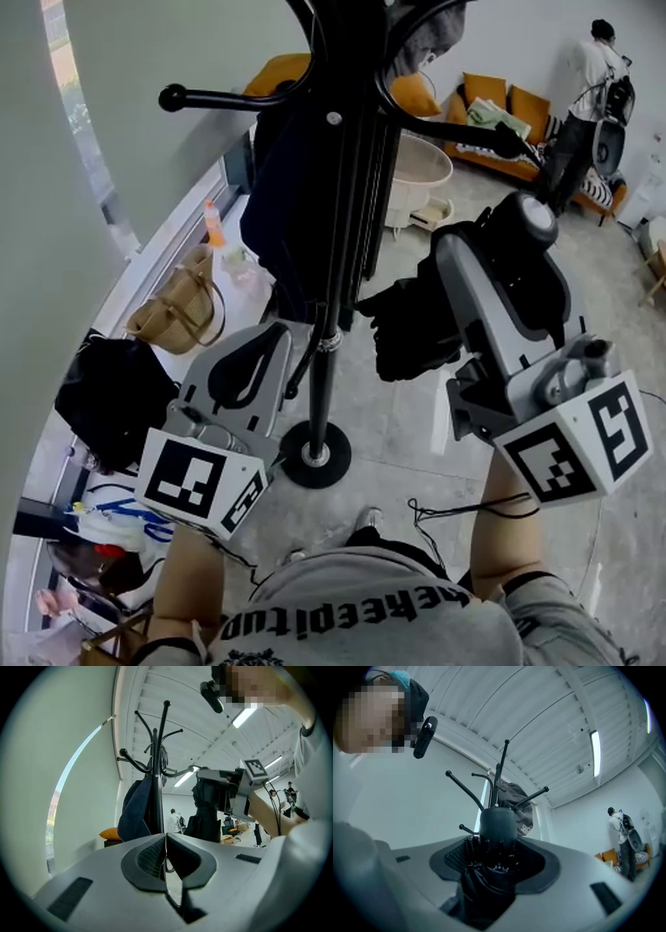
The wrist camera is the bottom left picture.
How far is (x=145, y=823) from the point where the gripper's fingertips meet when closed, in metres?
0.08

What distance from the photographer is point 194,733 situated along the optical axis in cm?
137.4

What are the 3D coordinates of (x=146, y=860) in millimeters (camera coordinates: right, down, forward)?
(-20, 66, 67)

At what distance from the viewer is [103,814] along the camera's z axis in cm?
109.3

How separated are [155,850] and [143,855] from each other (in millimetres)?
20

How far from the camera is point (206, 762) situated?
2.20 metres

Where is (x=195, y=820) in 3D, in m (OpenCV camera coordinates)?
(0.080, 0.064, 0.200)

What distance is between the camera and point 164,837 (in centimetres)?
9.6

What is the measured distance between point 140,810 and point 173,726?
1.77 meters

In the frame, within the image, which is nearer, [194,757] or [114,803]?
[114,803]

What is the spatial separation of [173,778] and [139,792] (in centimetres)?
289.4

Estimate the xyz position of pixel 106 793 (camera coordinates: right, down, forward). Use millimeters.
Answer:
(-1065, -51, 1198)

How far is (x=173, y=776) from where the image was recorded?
27.5 cm

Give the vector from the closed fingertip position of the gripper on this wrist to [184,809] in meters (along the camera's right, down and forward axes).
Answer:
(0.917, 0.565, 3.605)

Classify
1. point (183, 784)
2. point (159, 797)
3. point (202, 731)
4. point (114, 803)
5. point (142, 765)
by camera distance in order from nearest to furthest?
point (159, 797) < point (142, 765) < point (202, 731) < point (114, 803) < point (183, 784)

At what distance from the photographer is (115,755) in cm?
138.3

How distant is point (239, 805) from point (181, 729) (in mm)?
490

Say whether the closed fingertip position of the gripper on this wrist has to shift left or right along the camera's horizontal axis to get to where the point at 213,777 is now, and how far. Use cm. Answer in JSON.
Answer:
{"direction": "right", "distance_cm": 10.2}

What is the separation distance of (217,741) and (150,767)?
7.077ft

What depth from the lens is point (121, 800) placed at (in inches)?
79.11

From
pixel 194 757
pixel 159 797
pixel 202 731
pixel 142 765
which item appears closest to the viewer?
pixel 159 797

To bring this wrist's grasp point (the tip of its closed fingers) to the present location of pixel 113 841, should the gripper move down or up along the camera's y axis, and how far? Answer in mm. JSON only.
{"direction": "down", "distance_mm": 375}

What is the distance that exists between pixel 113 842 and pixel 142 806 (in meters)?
0.72

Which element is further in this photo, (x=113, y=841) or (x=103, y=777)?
(x=103, y=777)

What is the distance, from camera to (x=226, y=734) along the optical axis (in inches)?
47.76

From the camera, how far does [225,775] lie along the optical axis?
150mm

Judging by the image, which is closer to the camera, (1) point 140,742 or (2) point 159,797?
(2) point 159,797
